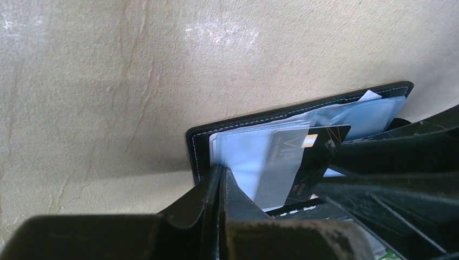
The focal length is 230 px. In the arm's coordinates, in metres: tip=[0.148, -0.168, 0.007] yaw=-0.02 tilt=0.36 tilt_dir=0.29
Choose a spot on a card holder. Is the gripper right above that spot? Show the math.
Card holder: at (395, 89)
Going straight down, the gripper lands at: (218, 164)
Offset right in the image ~ 0.127 m
Offset up in the image ~ 0.036 m
Image right, in the arm's axes = (cos(yaw), sin(yaw)) = (cos(-0.02), sin(-0.02)) = (1.000, -0.020)
Image up, in the arm's axes = (-sin(yaw), cos(yaw)) = (0.020, 1.000)
Move = offset right * image right + offset up * image up = 0.127 * (1.000, -0.020) + 0.036 * (0.020, 1.000) = (0.128, 0.033) m
Target = tip + move = (0.148, -0.168) + (0.128, 0.033) = (0.276, -0.135) m
Length of the move = sqrt(0.128**2 + 0.033**2) = 0.132 m
Lined up (within 0.02 m)? 0.132 >= 0.02, so no
